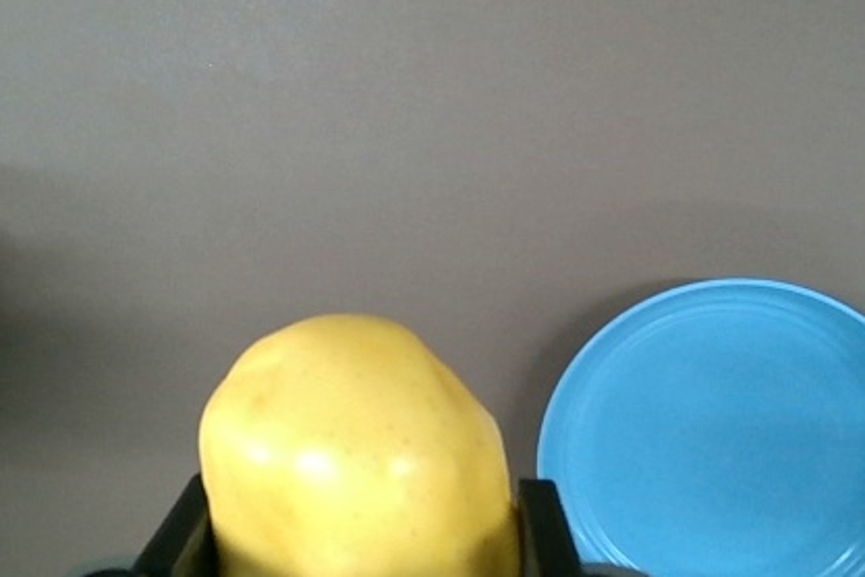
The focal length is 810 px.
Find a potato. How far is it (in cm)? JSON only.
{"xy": [359, 501], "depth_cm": 12.4}
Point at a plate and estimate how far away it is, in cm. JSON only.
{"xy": [743, 453], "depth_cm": 41.4}
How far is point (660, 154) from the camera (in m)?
0.41
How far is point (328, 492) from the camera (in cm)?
12.4
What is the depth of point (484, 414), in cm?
14.5
